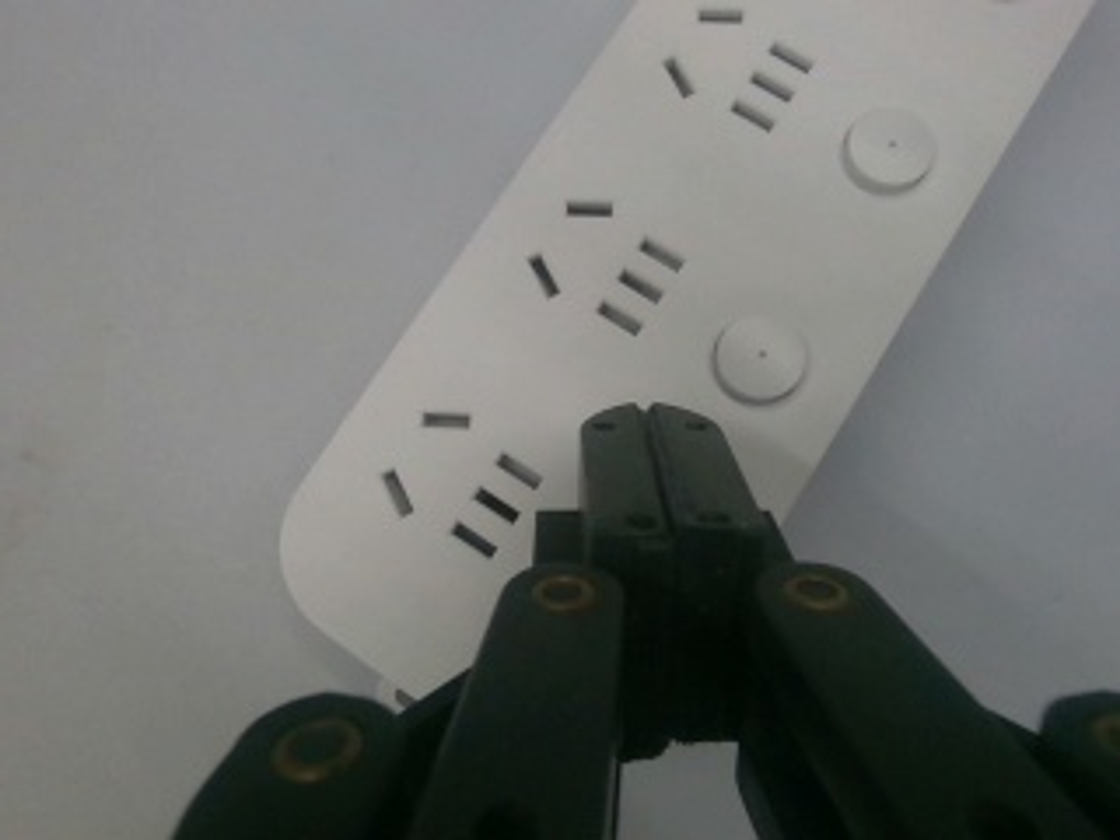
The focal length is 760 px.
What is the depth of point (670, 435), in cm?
8.7
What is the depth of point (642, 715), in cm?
7.3
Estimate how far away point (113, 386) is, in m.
0.155
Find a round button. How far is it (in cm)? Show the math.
Location: (764, 362)
Edge pixels: (715, 362), (806, 362)
Span in the image = 806 - 715 = 91 px
Physical span ~ 1.4 cm
Distance from the camera = focal length * physical span / span in the image = 760 * 1.4 / 91 = 11.7 cm
